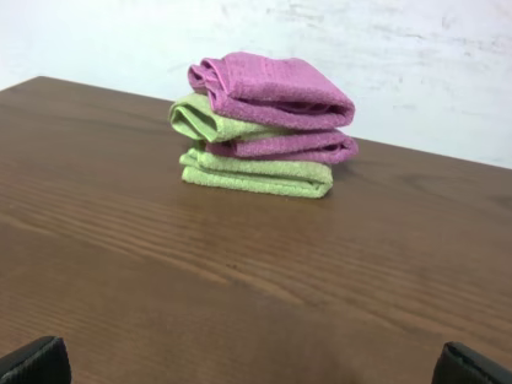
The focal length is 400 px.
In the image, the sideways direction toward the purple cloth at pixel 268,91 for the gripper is right.
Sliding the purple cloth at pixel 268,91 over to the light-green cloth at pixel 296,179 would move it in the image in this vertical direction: down.
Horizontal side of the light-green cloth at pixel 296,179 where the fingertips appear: left
